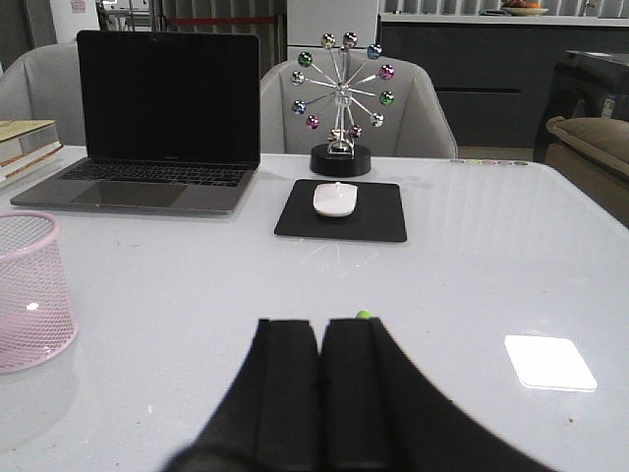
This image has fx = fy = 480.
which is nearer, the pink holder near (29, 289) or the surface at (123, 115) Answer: the pink holder near (29, 289)
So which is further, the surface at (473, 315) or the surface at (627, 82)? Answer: the surface at (627, 82)
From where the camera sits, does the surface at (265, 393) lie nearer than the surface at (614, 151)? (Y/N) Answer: Y
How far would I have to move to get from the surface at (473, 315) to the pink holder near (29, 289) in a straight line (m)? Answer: 0.368 m
